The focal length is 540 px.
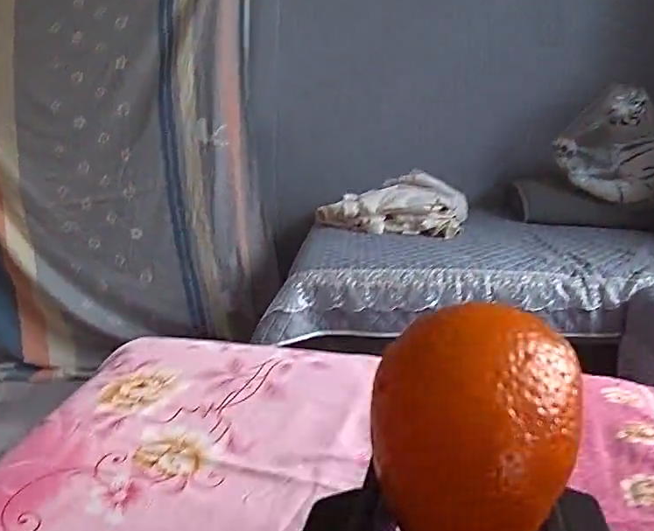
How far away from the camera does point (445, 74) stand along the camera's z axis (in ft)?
6.909

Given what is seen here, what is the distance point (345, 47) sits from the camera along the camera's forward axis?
2.107 metres

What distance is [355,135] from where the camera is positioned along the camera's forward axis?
7.240 ft

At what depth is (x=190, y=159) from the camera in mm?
1754

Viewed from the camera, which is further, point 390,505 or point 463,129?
point 463,129

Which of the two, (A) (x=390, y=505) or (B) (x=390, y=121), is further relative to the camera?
(B) (x=390, y=121)

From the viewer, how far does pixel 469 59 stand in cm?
207.9

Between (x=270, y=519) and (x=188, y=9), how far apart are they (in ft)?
5.453

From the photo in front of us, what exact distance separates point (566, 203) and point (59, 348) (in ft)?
6.797

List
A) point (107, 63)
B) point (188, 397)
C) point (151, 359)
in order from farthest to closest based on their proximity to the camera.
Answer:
point (107, 63), point (151, 359), point (188, 397)

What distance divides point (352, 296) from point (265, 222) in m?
0.775

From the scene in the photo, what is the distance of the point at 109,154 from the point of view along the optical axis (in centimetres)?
176.5

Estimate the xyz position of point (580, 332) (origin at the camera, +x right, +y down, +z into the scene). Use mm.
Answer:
(672, 176, 1318)

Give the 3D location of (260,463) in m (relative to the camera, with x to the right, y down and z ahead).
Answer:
(-0.067, 0.179, 0.475)

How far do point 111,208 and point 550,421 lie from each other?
6.356ft

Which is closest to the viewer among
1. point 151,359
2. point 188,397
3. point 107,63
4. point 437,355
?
point 437,355

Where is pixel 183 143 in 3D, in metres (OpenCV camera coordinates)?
(-0.493, -0.410, 1.741)

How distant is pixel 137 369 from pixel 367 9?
1.864 meters

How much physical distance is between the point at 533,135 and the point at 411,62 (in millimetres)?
603

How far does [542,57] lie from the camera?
2.044m

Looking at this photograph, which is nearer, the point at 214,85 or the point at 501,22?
the point at 214,85

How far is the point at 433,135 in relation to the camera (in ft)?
7.154

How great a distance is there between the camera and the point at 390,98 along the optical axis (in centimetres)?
215.2
